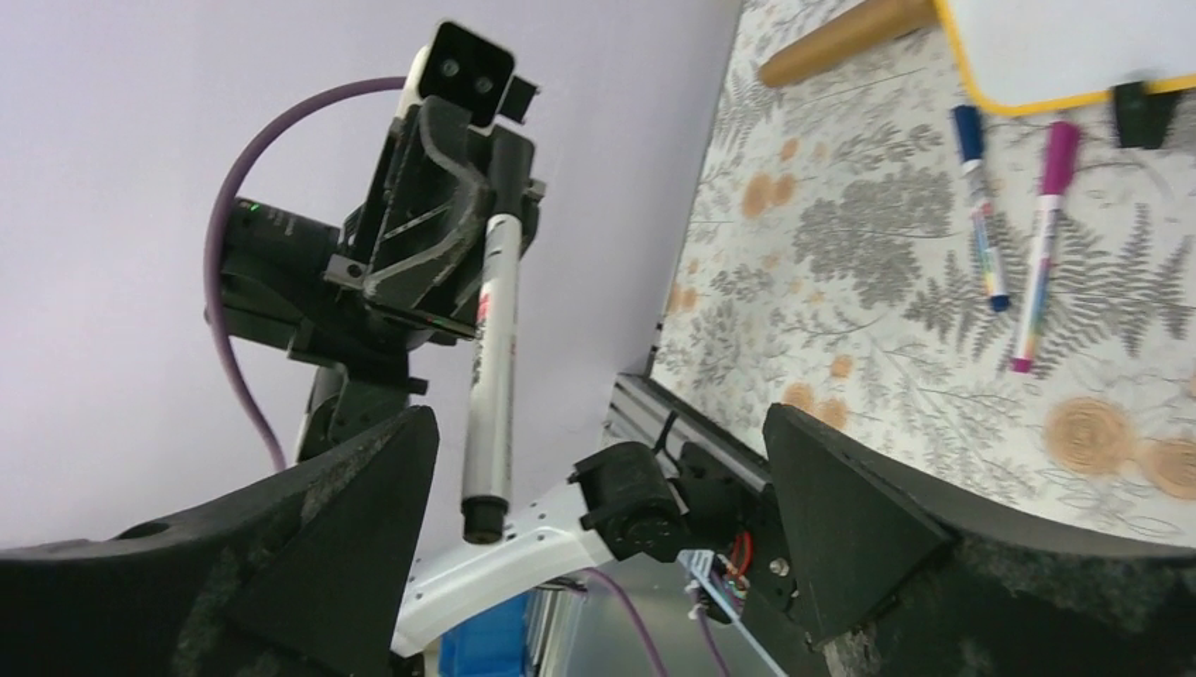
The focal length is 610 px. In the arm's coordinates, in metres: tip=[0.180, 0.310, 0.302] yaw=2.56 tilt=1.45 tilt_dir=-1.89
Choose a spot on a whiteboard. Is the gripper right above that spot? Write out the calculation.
Whiteboard: pixel (1048, 52)
Going straight down, the gripper lands at: (600, 420)
Offset right in the picture ≈ 0.018 m
Offset up in the picture ≈ 0.220 m
Picture right, in the arm's axes = (cos(yaw), sin(yaw)) = (cos(2.56), sin(2.56)) = (-0.836, 0.549)
Picture up, in the arm's axes = (-sin(yaw), cos(yaw)) = (-0.549, -0.836)
Move = offset right × picture right + offset up × picture up = 0.018 × (-0.836, 0.549) + 0.220 × (-0.549, -0.836) = (-0.136, -0.174) m
New position = tip + move = (0.180, 0.310) + (-0.136, -0.174) = (0.044, 0.136) m
Distance to move = √((-0.136)² + (-0.174)²) = 0.221 m
Lined up (within 0.02 m)? 0.221 ≥ 0.02, so no
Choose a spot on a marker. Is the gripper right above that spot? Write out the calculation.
Marker: pixel (1065, 133)
Going straight down, the gripper lands at: (600, 420)
Offset right in the picture ≈ -0.002 m
Offset up in the picture ≈ 0.196 m
Picture right, in the arm's axes = (cos(yaw), sin(yaw)) = (cos(2.56), sin(2.56)) = (-0.836, 0.549)
Picture up, in the arm's axes = (-sin(yaw), cos(yaw)) = (-0.549, -0.836)
Move = offset right × picture right + offset up × picture up = -0.002 × (-0.836, 0.549) + 0.196 × (-0.549, -0.836) = (-0.106, -0.165) m
New position = tip + move = (0.180, 0.310) + (-0.106, -0.165) = (0.074, 0.145) m
Distance to move = √((-0.106)² + (-0.165)²) = 0.196 m
Lined up (within 0.02 m)? 0.196 ≥ 0.02, so no
